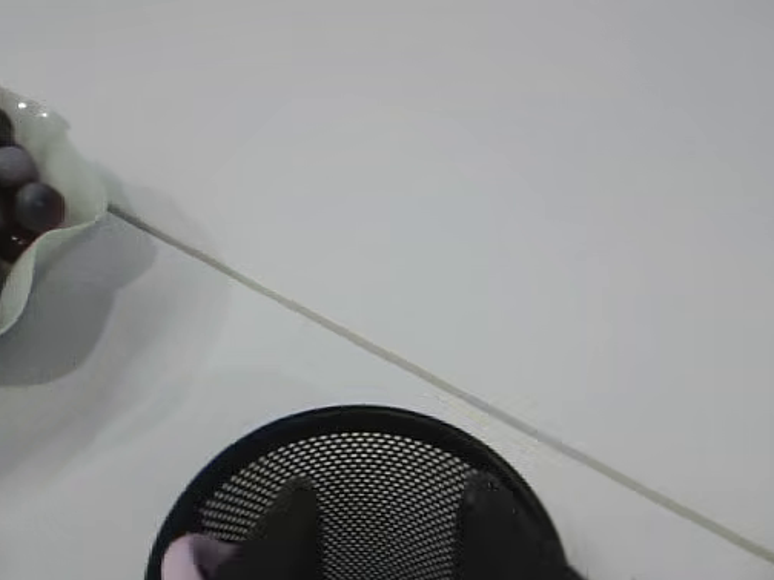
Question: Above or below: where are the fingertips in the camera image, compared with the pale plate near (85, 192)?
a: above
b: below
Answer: b

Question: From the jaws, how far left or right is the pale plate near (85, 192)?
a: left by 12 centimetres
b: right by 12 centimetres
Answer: a

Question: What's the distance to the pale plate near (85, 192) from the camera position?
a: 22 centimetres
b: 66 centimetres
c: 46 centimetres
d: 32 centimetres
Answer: d

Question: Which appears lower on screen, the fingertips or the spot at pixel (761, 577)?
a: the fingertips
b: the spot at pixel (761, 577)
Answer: b

